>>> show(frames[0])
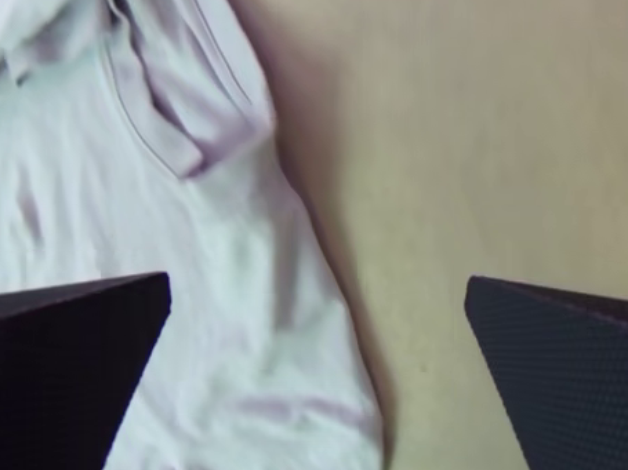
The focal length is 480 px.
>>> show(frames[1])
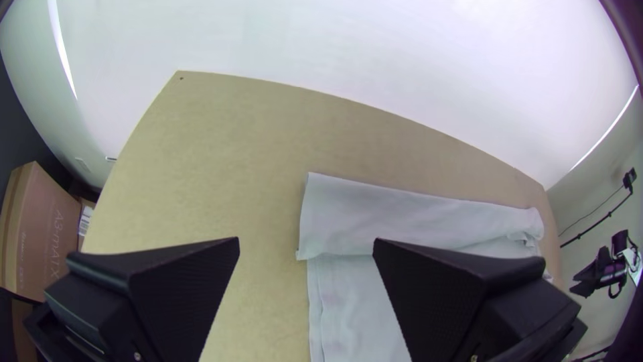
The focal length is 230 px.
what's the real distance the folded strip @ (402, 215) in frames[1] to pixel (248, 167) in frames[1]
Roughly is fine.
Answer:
220 mm
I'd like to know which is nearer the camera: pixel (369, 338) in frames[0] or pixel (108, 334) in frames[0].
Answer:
pixel (108, 334) in frames[0]
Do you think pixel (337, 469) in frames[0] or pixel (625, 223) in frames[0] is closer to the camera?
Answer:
pixel (625, 223) in frames[0]
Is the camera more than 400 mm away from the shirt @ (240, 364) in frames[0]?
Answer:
nope
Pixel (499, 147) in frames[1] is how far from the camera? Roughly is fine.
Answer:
472 mm
